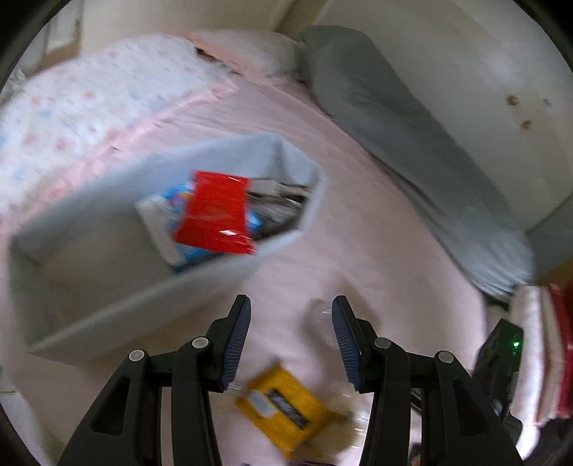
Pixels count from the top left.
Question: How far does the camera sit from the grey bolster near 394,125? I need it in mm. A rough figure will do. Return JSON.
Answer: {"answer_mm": 511}

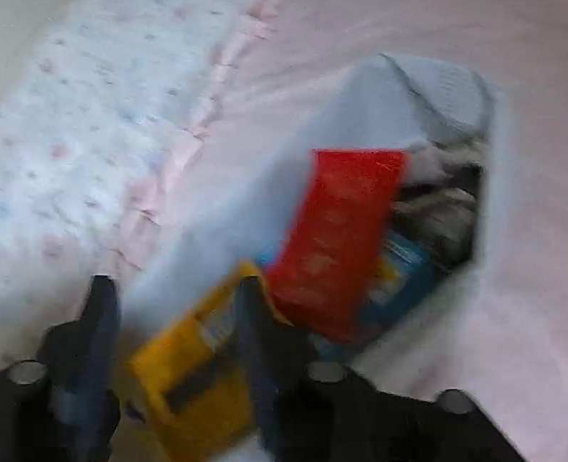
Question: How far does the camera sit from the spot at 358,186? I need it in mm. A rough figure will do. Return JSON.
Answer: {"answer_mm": 250}

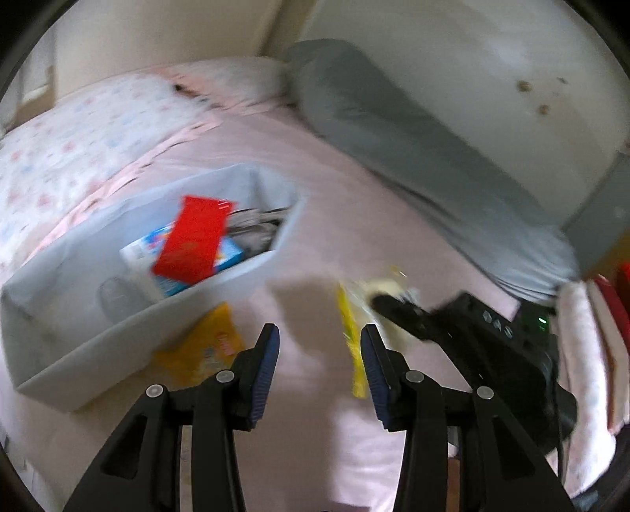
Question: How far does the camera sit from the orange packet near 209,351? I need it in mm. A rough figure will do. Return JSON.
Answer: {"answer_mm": 174}

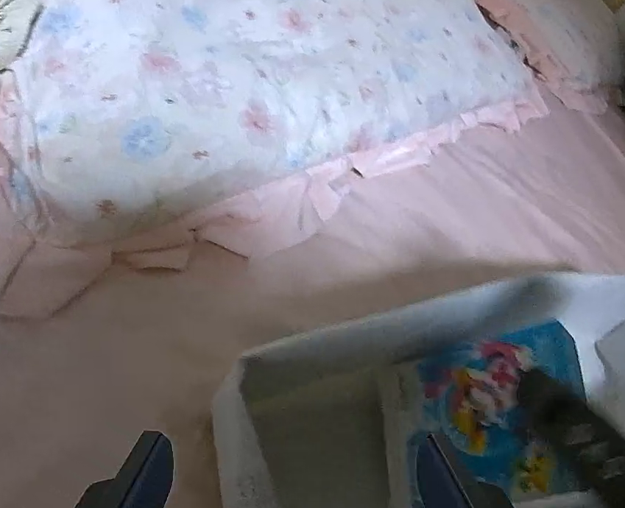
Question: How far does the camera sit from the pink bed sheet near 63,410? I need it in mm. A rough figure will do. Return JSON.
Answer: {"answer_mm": 201}

